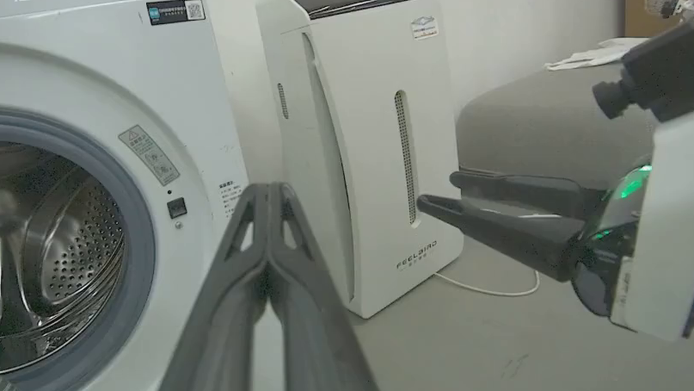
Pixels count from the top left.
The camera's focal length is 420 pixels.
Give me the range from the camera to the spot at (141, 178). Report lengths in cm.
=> Approx. 45.9 cm
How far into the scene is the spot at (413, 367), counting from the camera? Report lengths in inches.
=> Approx. 34.6 in
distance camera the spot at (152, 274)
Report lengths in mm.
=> Approx. 488 mm
